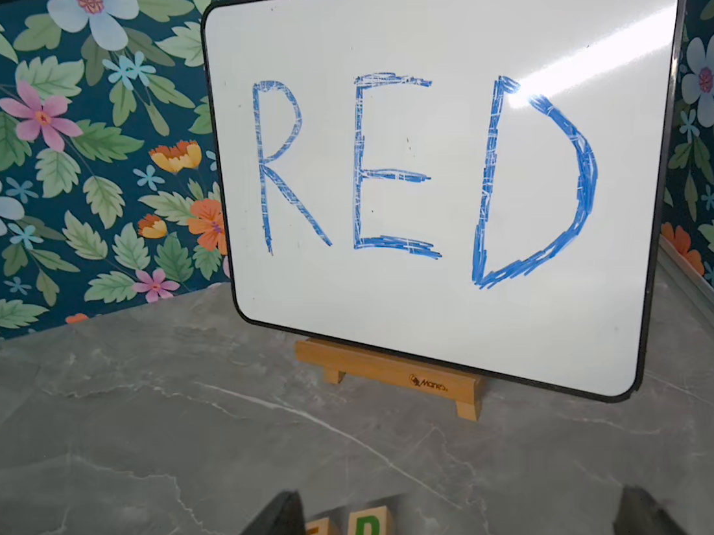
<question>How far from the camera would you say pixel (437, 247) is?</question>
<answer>363 millimetres.</answer>
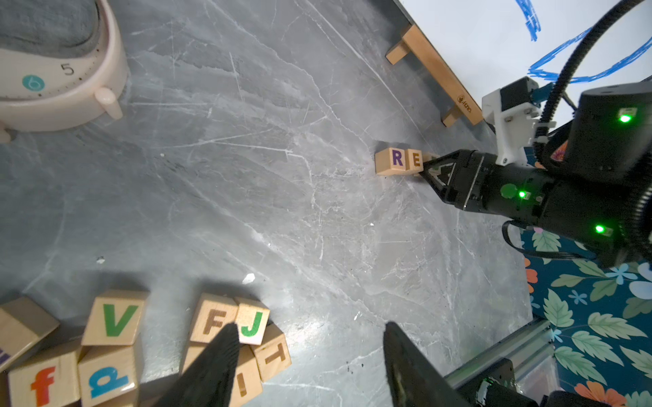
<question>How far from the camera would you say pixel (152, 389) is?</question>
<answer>186 millimetres.</answer>
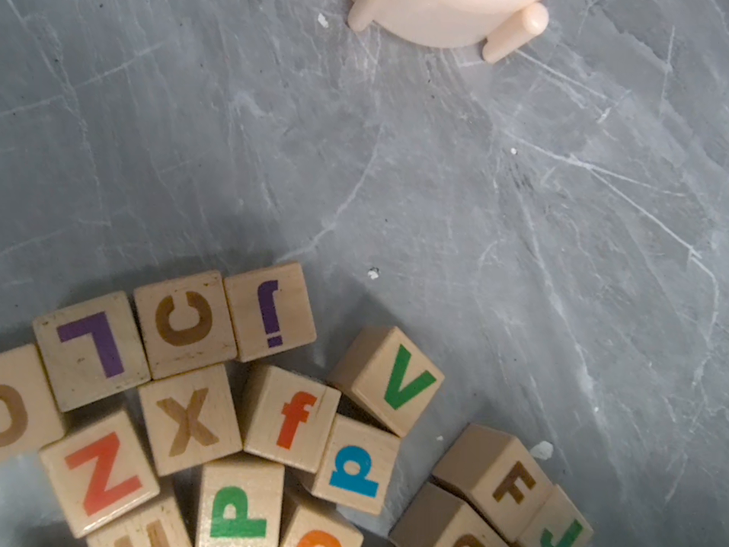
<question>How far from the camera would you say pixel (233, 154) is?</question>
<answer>205 millimetres.</answer>
